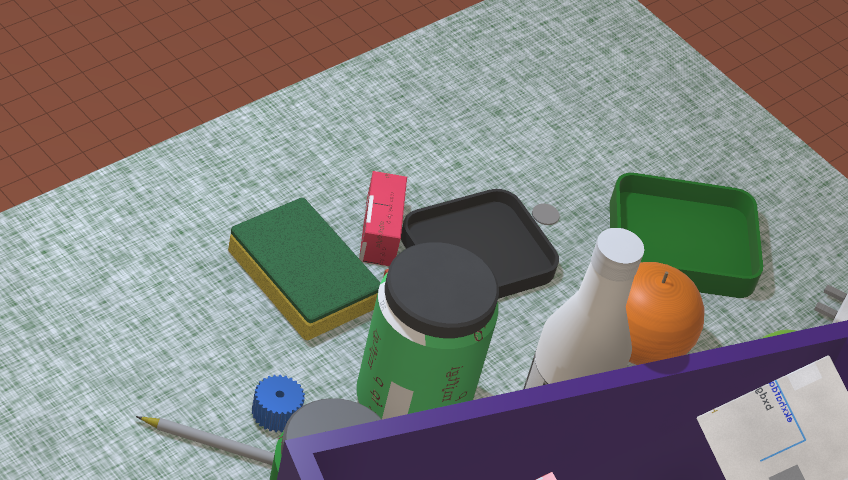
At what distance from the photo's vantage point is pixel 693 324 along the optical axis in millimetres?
1506

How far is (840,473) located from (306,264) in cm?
45.9

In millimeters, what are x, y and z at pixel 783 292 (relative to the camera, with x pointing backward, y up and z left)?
(-1621, -41, -279)

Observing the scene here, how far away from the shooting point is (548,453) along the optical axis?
52.32 inches

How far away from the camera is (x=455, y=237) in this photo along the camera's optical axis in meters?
1.598

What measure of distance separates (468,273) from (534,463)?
0.480 ft

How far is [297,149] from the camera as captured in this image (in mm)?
1638

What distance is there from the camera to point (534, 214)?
1630 millimetres

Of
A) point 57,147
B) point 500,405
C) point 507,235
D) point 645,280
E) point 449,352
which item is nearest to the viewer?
point 500,405

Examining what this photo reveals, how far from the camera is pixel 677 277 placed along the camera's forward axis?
1514 millimetres

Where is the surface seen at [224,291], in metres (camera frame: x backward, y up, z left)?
(-1.525, -0.038, 0.146)

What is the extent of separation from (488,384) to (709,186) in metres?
0.276

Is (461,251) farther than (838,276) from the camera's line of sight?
No

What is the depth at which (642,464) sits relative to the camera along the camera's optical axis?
1.386 metres

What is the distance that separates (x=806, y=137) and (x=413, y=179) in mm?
1592

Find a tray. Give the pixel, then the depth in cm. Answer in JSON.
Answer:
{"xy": [693, 230], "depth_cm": 164.7}

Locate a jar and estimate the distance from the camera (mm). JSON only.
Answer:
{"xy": [428, 331], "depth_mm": 1375}

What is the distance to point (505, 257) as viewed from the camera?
159.2cm

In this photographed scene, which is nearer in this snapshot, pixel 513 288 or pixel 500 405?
pixel 500 405
